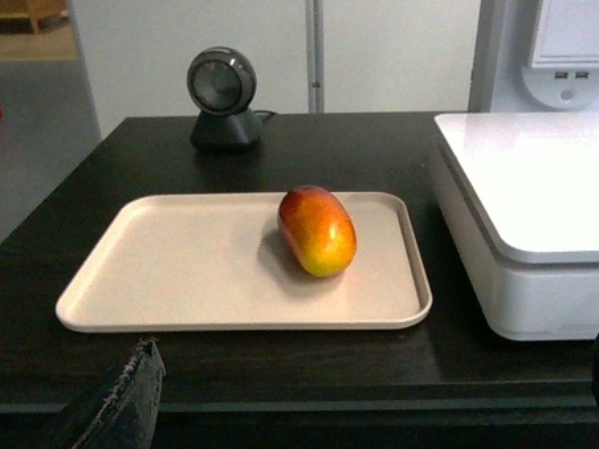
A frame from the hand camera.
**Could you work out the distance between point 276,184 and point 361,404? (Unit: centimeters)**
approx. 34.1 centimetres

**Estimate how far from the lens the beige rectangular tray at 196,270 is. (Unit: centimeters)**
approx. 49.3 centimetres

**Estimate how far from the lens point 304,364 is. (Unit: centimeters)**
approx. 38.6 centimetres

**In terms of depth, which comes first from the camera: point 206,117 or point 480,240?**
point 480,240

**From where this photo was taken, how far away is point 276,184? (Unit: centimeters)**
approx. 65.2 centimetres

